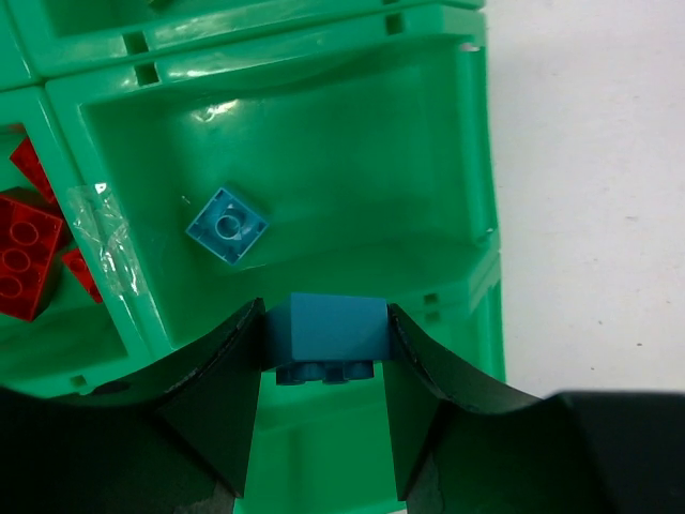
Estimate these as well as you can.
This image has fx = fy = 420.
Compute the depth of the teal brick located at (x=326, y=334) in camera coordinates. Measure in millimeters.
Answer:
117 mm or so.
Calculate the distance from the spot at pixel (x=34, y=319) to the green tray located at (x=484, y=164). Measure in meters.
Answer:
About 0.254 m.
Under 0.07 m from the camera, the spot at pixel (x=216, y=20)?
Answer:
No
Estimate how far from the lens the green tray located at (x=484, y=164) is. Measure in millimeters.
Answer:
I'd say 210 mm.
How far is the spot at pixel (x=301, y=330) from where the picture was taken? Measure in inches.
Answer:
It's roughly 4.5 in from the lens.
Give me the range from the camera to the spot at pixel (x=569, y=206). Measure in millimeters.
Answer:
Its depth is about 266 mm.
